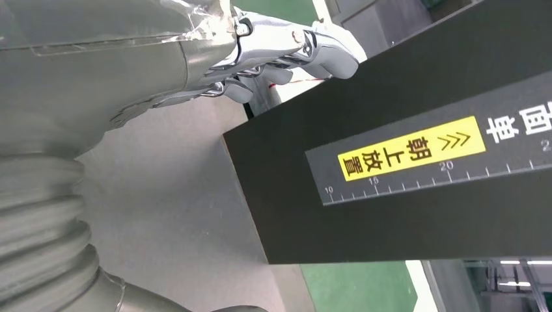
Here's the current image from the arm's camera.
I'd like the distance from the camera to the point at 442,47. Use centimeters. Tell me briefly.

From the lens, the point at 442,47 is about 14.3 centimeters away.

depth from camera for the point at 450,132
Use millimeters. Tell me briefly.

The distance between the lens and the point at 450,132 is 149 millimeters.

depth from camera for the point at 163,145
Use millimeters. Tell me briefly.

The point at 163,145 lies at roughly 216 millimeters from the camera.

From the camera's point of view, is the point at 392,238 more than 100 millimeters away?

yes

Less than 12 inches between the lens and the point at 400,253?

yes

